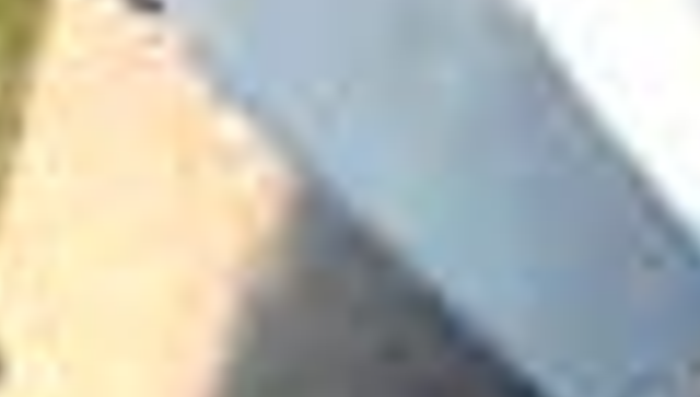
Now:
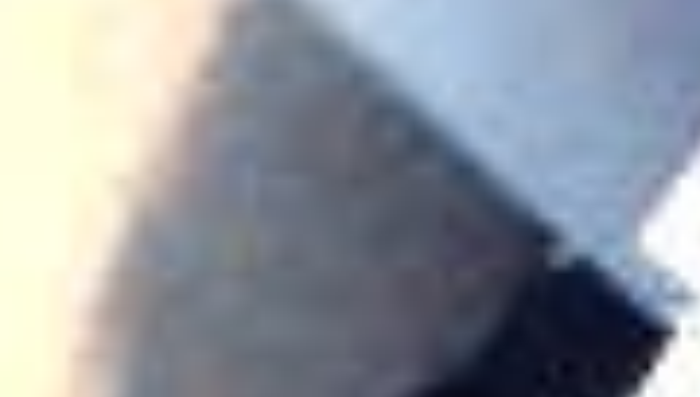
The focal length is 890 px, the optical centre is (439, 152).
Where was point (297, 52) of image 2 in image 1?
hidden
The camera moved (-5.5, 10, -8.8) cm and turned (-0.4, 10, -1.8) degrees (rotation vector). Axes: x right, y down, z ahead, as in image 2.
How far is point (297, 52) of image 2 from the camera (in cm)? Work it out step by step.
Same point in image 1: hidden, so can't triangulate
Depth ~ 115.4 cm
